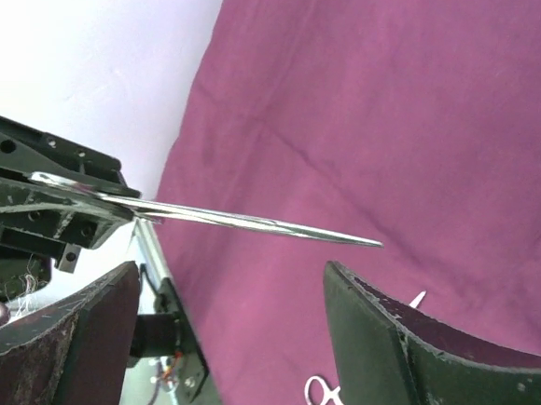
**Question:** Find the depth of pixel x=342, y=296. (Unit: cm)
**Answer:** 12.3 cm

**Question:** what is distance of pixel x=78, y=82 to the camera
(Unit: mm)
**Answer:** 639 mm

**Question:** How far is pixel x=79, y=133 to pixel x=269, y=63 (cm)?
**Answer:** 37.9 cm

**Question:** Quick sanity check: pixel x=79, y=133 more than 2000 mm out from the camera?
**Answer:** nope

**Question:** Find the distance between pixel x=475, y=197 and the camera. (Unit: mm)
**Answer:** 279 mm

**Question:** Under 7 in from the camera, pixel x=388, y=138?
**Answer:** nope

